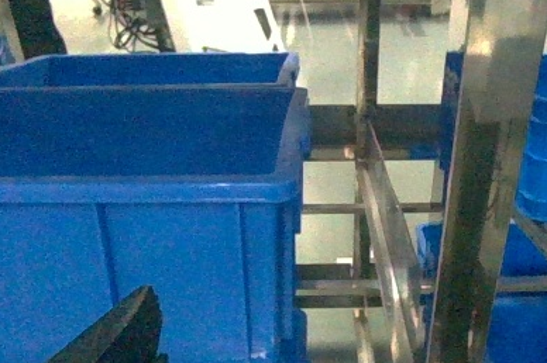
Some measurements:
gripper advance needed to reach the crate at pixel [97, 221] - 25 centimetres
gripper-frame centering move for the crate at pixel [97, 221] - 18 centimetres left; 17 centimetres down
